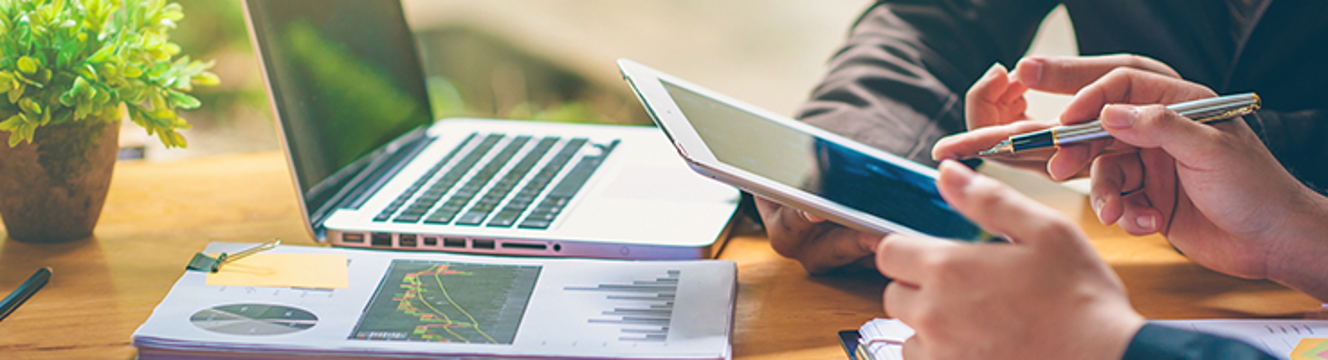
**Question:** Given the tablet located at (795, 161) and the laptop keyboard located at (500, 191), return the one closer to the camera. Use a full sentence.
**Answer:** Out of the tablet located at (795, 161) and the laptop keyboard located at (500, 191), closest to the camera is the tablet.

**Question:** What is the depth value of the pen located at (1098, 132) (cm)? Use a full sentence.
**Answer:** Measured from the camera, the pen located at (1098, 132) is 50.9 cm away.

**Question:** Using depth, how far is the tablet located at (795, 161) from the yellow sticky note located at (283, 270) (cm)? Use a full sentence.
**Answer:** Measured point to point, the tablet located at (795, 161) and the yellow sticky note located at (283, 270) are 27.4 cm apart.

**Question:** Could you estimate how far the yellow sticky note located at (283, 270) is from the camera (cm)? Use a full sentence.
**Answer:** The depth of the yellow sticky note located at (283, 270) is 51.6 cm.

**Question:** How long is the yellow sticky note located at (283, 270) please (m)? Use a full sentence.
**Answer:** The physical length of the yellow sticky note located at (283, 270) comes to roughly 0.072 m.

